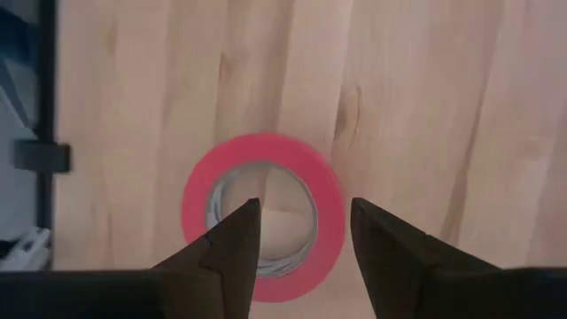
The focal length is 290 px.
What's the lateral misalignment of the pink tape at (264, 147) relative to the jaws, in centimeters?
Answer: About 2.2 centimeters left.
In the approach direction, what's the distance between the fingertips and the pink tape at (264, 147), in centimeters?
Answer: Around 8.9 centimeters to go.
